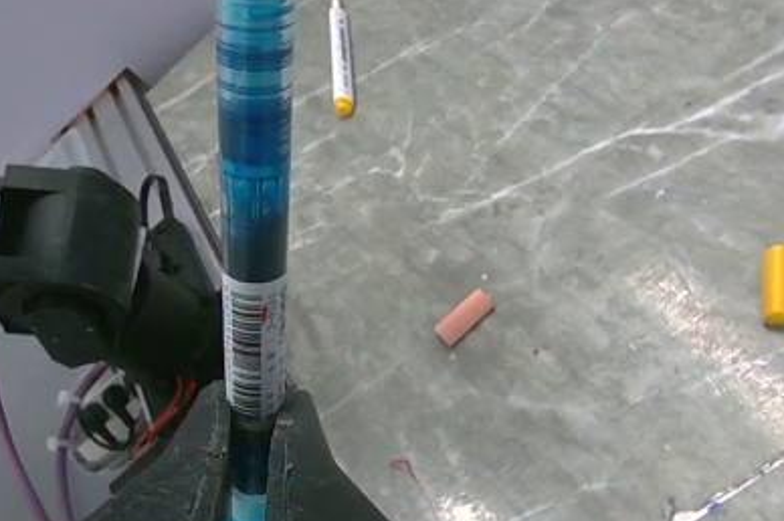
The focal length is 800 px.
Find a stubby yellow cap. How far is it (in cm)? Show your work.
Location: (778, 285)
Edges: (781, 245), (781, 330)
Size in pixels = 330 - 245 = 85 px
Actual size ~ 3.4 cm
Distance from the camera = focal length * actual size / size in pixels = 800 * 3.4 / 85 = 32.0 cm
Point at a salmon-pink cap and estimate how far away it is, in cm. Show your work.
Location: (463, 316)
Edges: (441, 341), (488, 294)
Size in pixels = sqrt((488 - 441)**2 + (341 - 294)**2) = 66 px
Actual size ~ 3.3 cm
Distance from the camera = focal length * actual size / size in pixels = 800 * 3.3 / 66 = 40.0 cm
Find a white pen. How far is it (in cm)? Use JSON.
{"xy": [338, 53], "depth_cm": 52.8}
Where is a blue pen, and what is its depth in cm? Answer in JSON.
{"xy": [251, 192], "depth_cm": 10.7}
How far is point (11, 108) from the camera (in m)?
0.666
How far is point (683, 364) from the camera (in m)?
0.330
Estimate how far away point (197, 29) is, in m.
0.671
